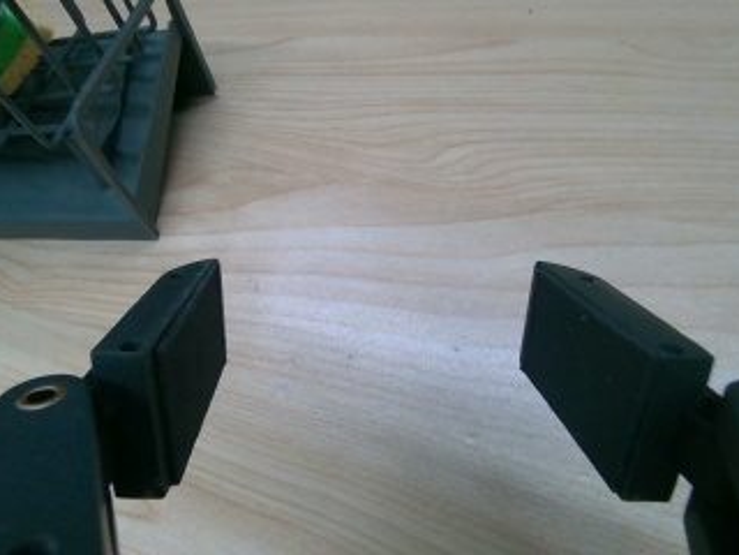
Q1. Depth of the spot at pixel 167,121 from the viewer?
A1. 20.9 centimeters.

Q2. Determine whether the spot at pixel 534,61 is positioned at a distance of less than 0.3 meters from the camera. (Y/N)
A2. Y.

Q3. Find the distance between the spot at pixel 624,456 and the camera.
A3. 7.4 centimeters.

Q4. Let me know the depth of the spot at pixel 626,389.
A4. 7.4 centimeters.

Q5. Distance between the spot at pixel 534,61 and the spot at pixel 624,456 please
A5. 19.3 centimeters.

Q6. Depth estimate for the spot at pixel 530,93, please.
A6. 21.1 centimeters.

